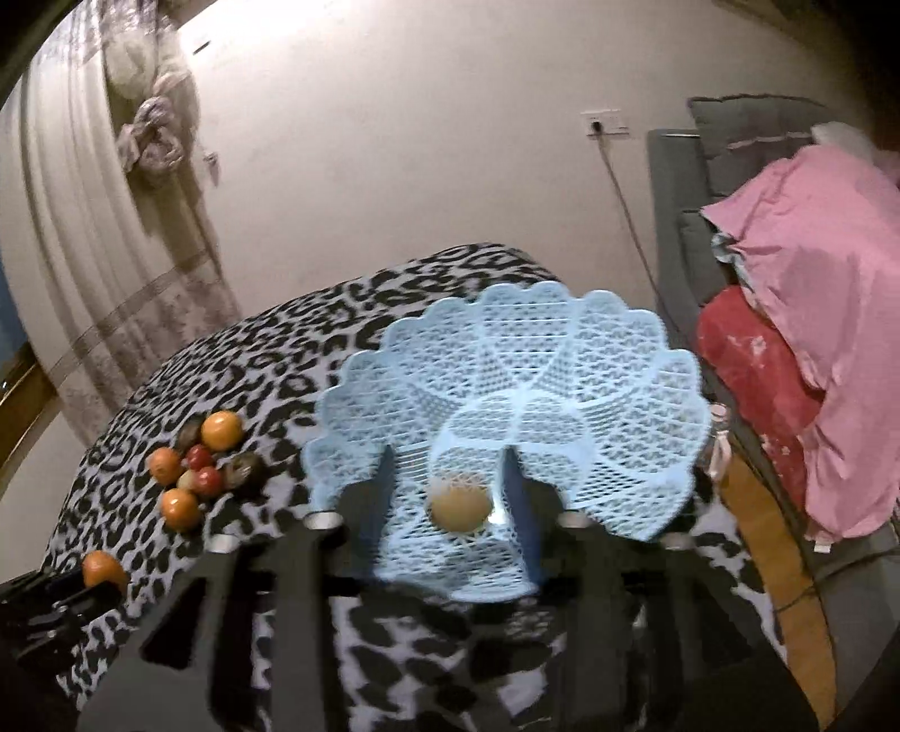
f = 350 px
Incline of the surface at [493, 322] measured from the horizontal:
57°
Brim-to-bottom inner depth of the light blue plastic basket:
2.1 inches
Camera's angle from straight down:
53°
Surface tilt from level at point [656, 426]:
52°
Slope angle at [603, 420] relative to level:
31°
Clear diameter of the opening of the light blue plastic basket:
8.0 inches
